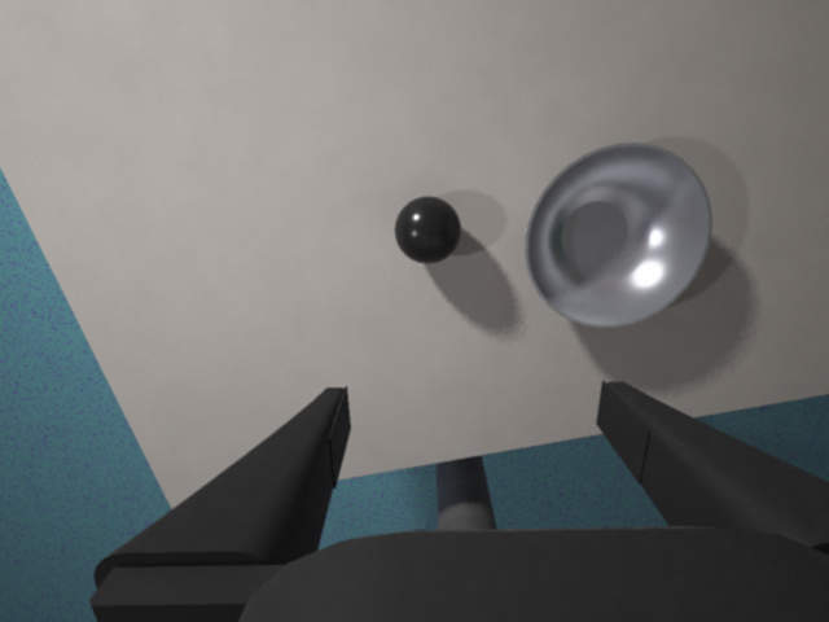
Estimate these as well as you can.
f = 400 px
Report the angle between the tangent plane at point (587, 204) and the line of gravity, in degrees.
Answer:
85
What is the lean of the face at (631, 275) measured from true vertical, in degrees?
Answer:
50
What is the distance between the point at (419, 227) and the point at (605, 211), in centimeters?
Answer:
20.4
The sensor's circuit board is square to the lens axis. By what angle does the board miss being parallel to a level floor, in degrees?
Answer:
17
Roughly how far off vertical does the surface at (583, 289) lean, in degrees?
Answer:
49
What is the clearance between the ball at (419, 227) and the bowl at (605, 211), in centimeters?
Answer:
6.2
